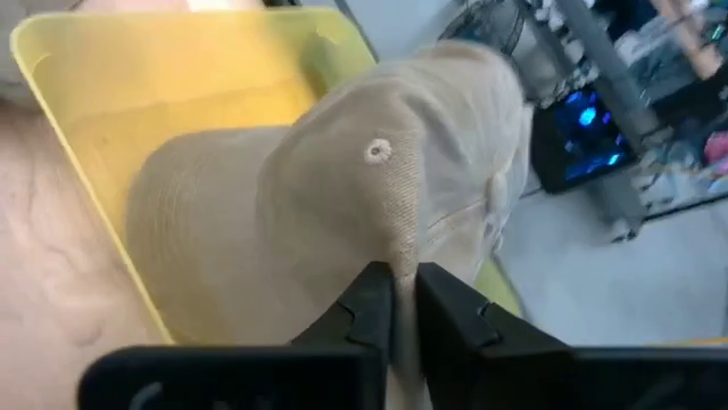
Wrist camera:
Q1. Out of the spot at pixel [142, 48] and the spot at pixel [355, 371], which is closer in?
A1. spot at pixel [355, 371]

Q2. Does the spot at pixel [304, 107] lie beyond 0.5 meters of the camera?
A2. no

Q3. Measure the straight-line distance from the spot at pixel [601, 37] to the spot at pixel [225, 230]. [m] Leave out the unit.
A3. 2.486

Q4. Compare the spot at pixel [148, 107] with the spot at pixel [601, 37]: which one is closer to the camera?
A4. spot at pixel [148, 107]

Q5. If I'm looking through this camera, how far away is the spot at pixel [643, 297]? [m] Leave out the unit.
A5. 2.304

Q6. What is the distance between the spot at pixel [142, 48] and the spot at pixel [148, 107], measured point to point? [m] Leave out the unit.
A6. 0.042

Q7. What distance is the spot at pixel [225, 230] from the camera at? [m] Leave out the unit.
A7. 0.168

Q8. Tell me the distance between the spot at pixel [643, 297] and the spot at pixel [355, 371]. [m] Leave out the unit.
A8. 2.916

